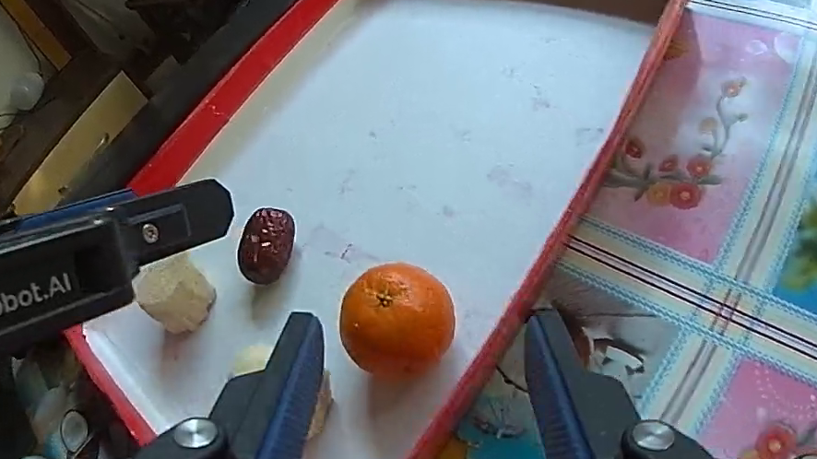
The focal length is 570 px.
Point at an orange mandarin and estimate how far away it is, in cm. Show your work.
Location: (396, 319)
Edge pixels: (397, 263), (397, 381)
Span in pixels = 381 - 263 = 118 px
Actual span: about 3.7 cm
Depth = focal length * actual span / span in pixels = 570 * 3.7 / 118 = 17.9 cm
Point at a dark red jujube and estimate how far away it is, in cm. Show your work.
Location: (266, 243)
Edge pixels: (254, 284), (277, 208)
Span in pixels = sqrt((277 - 254)^2 + (284 - 208)^2) = 79 px
Actual span: about 3.2 cm
Depth = focal length * actual span / span in pixels = 570 * 3.2 / 79 = 23.1 cm
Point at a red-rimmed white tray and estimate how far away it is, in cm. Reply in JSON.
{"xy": [641, 74], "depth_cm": 18.8}
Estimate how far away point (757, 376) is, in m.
0.142
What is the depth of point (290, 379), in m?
0.094
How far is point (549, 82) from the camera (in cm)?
24.1
